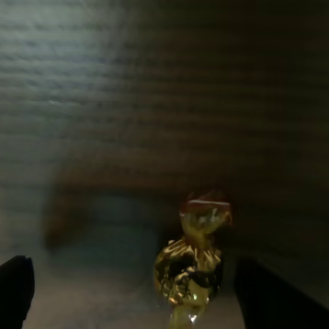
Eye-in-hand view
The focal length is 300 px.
- Before grasping the gold foil-wrapped candy at <193, 260>, does the gripper need to go left? Reply YES or NO.
= NO
